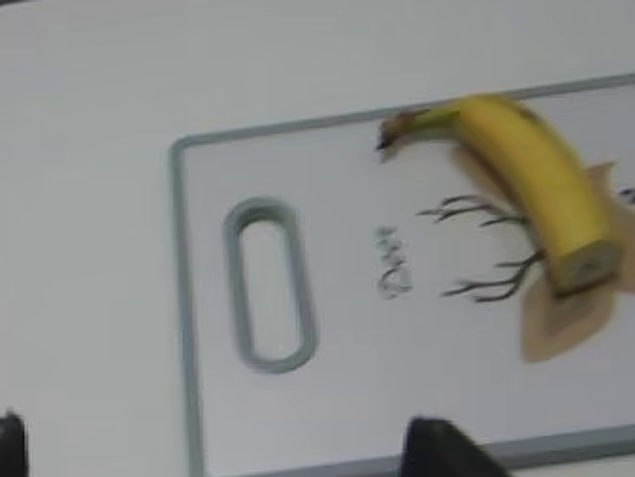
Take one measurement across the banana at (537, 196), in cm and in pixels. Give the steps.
Physical size ≈ 13.2 cm
Edge pixels: (431, 109), (619, 263)
Size in the image = √((619 − 431)² + (263 − 109)²) = 243 px
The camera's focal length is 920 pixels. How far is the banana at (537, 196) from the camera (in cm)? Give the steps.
Depth = focal length × physical size ÷ size in the image = 920 × 13.2 ÷ 243 = 50.0 cm
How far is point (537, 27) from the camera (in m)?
0.591
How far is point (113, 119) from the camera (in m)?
0.586
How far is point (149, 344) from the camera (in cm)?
47.2
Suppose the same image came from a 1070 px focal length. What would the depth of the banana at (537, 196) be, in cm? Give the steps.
Depth = focal length × physical size ÷ size in the image = 1070 × 13.2 ÷ 243 = 58.1 cm
